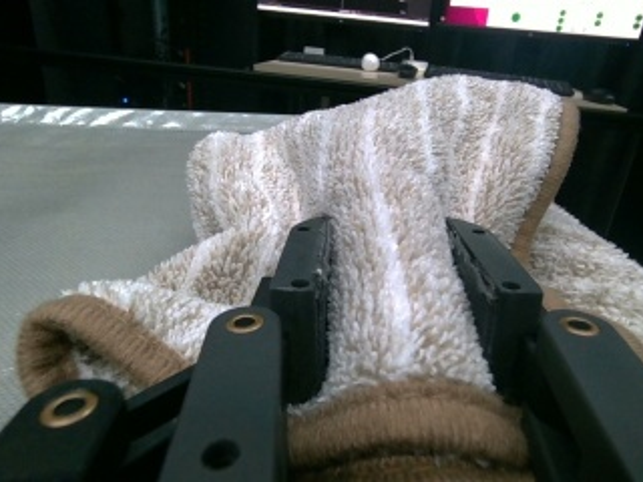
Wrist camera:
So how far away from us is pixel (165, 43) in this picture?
73.5 in

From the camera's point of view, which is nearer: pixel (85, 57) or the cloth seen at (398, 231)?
the cloth seen at (398, 231)

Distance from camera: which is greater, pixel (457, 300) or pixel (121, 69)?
pixel (121, 69)

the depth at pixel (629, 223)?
41.7 in

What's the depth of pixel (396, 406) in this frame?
2.6 in

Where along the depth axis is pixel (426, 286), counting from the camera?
3.3 in

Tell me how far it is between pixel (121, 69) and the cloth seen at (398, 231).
51.1 in

